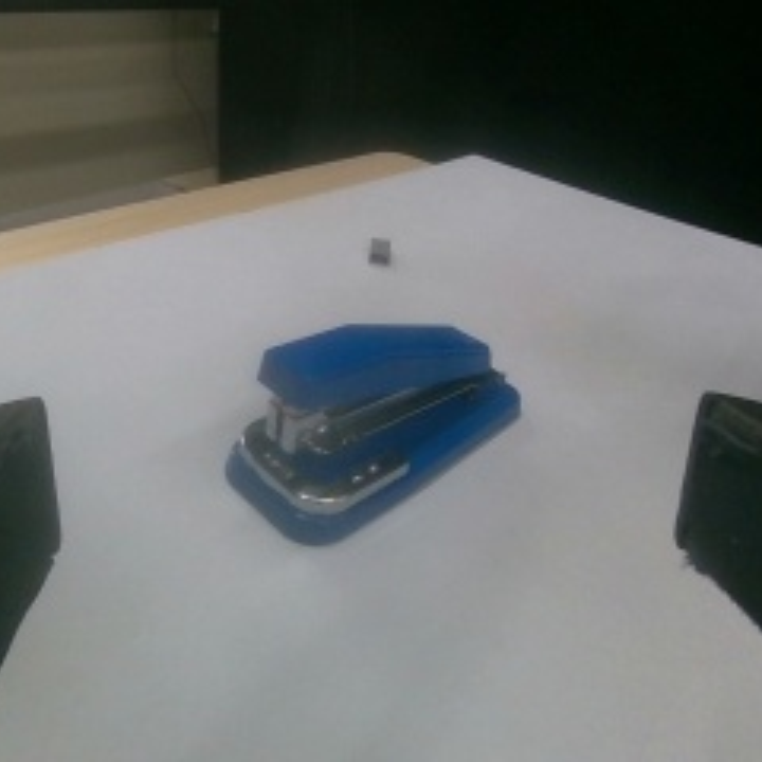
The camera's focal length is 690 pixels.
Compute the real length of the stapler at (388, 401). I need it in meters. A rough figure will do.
About 0.11 m, I think.
